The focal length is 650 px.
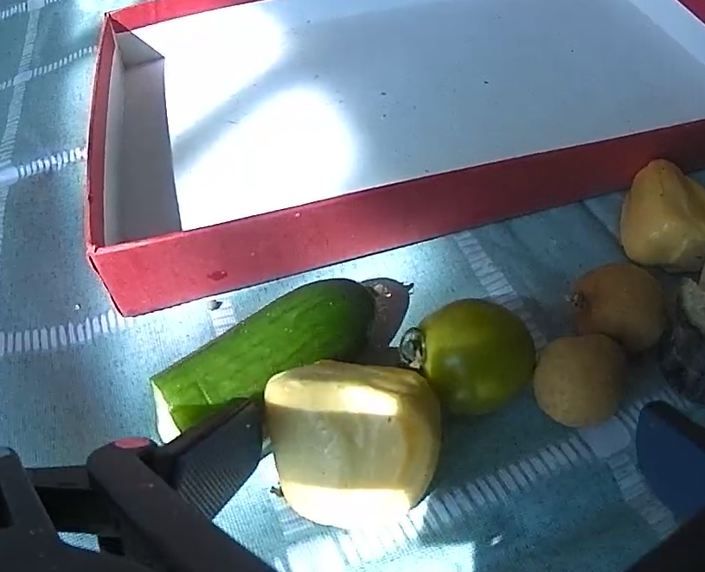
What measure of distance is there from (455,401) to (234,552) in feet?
0.349

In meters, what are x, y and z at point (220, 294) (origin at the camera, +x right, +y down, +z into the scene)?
(-0.046, 0.003, 0.223)

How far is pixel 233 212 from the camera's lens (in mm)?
247

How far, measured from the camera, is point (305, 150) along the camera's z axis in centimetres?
26.6

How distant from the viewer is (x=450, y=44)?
31.7 centimetres

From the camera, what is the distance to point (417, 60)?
12.09 inches

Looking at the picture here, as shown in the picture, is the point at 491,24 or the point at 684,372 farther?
the point at 491,24

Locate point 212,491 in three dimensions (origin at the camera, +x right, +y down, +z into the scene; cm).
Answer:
(-2.7, 3.9, 11.6)

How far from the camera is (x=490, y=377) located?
0.554 feet

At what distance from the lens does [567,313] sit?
20.8 cm

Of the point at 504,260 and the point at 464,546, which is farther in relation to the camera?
the point at 504,260

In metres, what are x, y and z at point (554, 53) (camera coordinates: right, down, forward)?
(0.104, -0.122, 0.310)

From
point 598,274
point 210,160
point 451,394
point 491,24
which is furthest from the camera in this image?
point 491,24

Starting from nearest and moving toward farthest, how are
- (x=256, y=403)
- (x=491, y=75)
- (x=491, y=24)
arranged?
(x=256, y=403) → (x=491, y=75) → (x=491, y=24)

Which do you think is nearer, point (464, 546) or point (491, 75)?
point (464, 546)

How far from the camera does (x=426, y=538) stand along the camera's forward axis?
0.529ft

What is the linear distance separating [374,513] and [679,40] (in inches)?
12.41

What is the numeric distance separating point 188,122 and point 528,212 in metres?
0.159

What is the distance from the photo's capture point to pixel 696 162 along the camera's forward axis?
0.240 m

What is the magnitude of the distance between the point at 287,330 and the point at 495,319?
0.057 metres

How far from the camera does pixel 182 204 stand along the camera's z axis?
25.0 cm

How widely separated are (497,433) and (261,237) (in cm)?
9.6

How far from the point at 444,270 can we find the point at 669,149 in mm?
104
